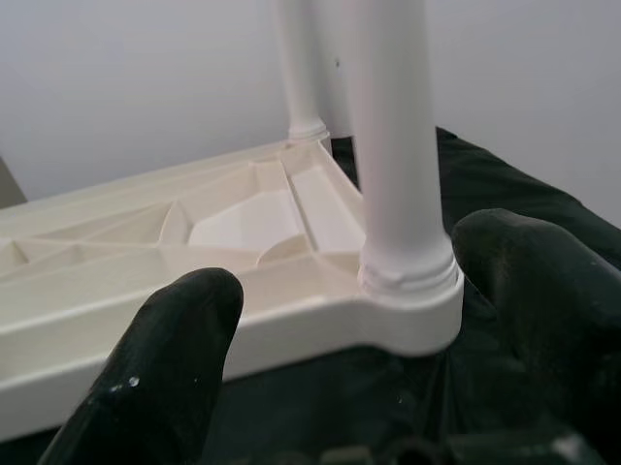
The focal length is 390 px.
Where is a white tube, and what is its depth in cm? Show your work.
Location: (294, 39)
Opposite edges: (281, 71), (312, 67)
Apparent size = sqrt((312 - 281)^2 + (71 - 67)^2) = 31 px
True size ≈ 3.7 cm
Distance = focal length * true size / apparent size = 390 * 3.7 / 31 = 46.5 cm
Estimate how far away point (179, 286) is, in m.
0.083
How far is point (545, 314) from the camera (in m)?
0.069
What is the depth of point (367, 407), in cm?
16.4
